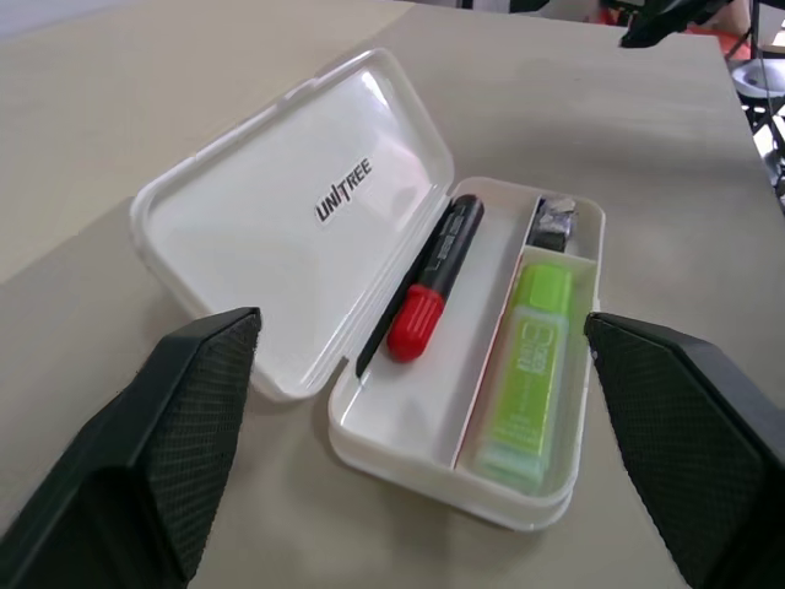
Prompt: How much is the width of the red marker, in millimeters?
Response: That'd be about 16 millimeters.

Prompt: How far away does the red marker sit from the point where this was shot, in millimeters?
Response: The red marker sits about 217 millimeters away.

